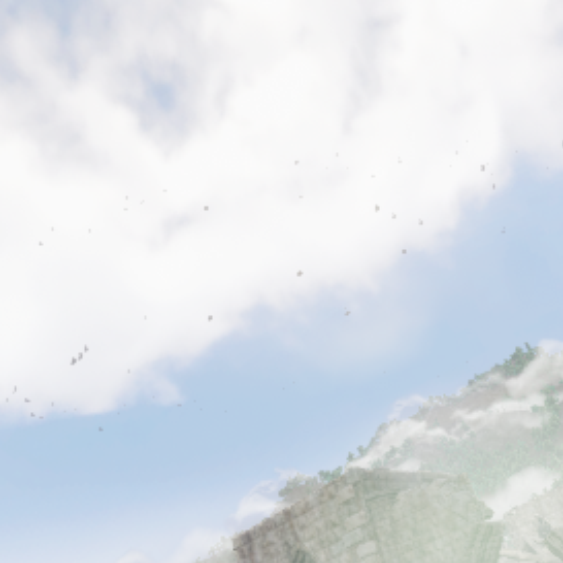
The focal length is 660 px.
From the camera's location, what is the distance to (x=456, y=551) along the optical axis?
15.8m

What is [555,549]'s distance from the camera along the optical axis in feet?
45.7

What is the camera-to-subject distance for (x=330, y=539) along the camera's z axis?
1859 cm

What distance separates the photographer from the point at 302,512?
1974cm

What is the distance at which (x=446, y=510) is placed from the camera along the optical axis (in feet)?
53.9

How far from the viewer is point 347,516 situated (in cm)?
1833

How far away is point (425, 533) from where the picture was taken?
16.7 metres

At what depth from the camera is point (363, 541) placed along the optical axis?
17.6 meters
